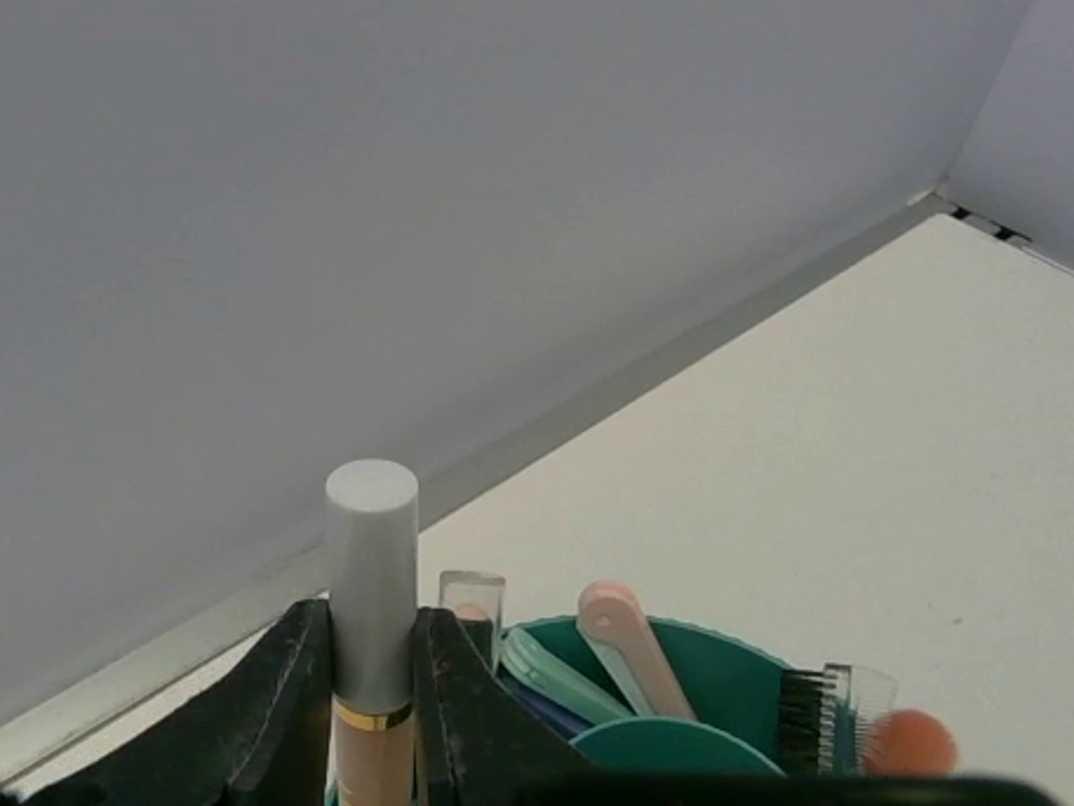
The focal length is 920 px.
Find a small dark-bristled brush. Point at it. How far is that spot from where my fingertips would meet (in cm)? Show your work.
Where the fingertips would meet: at (375, 626), depth ~ 14.9 cm
Small dark-bristled brush: at (833, 706), depth ~ 21.0 cm
Ahead = object depth - fingertip depth = 21.0 - 14.9 = 6.1 cm
Right of the fingertips ~ 10.3 cm
Down from the fingertips ~ 2.6 cm
Distance = sqrt(ahead**2 + right**2 + down**2) = sqrt(6.1**2 + 10.3**2 + 2.6**2) = 12.2 cm
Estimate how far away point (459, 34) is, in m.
0.282
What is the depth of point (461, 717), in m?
0.096
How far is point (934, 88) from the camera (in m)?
0.522
